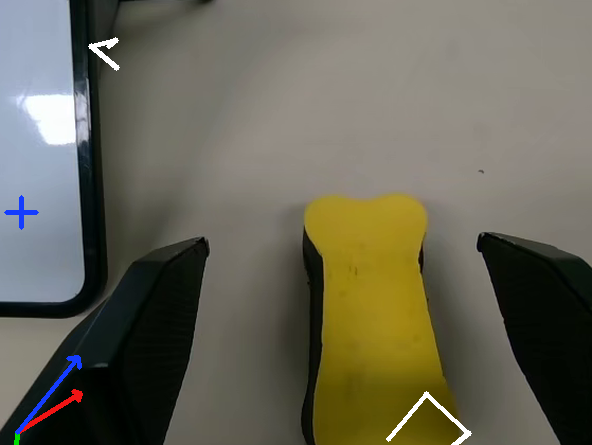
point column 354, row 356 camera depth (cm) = 10.1
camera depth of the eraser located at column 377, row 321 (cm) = 10.5
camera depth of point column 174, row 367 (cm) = 7.9
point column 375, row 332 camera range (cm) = 10.4
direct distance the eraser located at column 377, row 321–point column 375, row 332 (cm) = 0.3
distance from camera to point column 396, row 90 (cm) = 15.4
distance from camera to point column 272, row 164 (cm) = 14.5
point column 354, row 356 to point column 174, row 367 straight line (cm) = 4.3
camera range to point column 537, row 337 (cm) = 8.0
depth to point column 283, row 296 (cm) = 12.7
